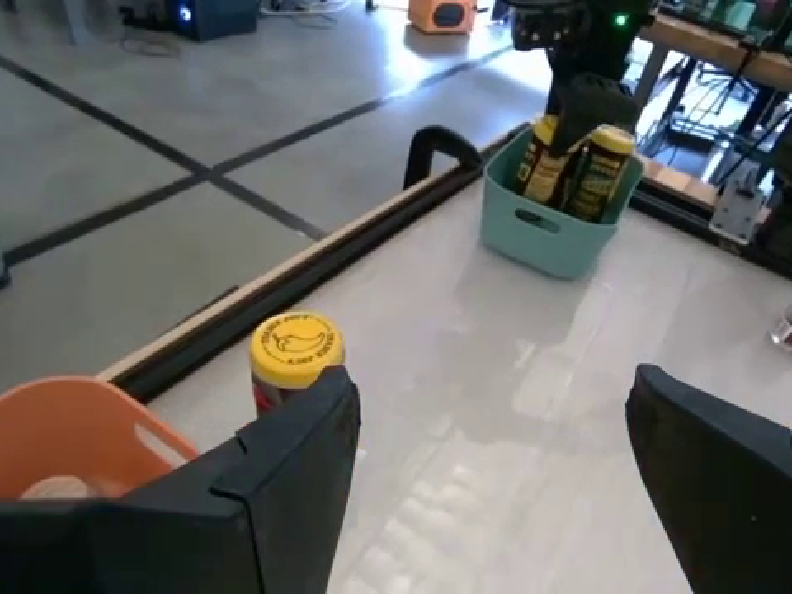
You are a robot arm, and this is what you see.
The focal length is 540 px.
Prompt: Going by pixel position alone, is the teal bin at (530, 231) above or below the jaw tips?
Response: above

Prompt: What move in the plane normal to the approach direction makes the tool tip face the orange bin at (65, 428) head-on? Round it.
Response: 21 cm to the left and 11 cm down

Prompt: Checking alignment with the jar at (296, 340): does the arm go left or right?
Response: left

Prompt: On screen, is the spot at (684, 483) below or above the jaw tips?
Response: below

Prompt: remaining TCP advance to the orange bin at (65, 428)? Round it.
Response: about 15 cm

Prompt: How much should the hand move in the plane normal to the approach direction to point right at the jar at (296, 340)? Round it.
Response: 9 cm to the left and 6 cm down

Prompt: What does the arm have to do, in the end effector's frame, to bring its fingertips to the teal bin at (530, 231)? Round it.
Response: 7 cm to the right, 6 cm down and 42 cm forward

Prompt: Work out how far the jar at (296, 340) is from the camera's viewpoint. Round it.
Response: about 29 cm

